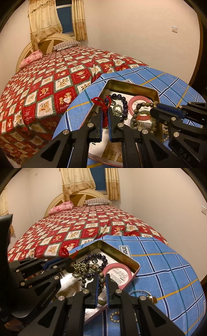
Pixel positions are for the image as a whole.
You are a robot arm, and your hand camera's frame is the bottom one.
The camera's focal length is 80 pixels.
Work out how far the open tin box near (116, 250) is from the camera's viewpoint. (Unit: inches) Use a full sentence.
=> The z-distance from the camera to the open tin box near (116, 250) is 8.6 inches.
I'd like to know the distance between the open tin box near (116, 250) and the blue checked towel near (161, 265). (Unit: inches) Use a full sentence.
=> From the open tin box near (116, 250) to the blue checked towel near (161, 265) it is 6.7 inches.
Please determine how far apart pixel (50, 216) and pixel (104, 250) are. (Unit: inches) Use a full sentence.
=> The actual distance between pixel (50, 216) and pixel (104, 250) is close to 68.1 inches.
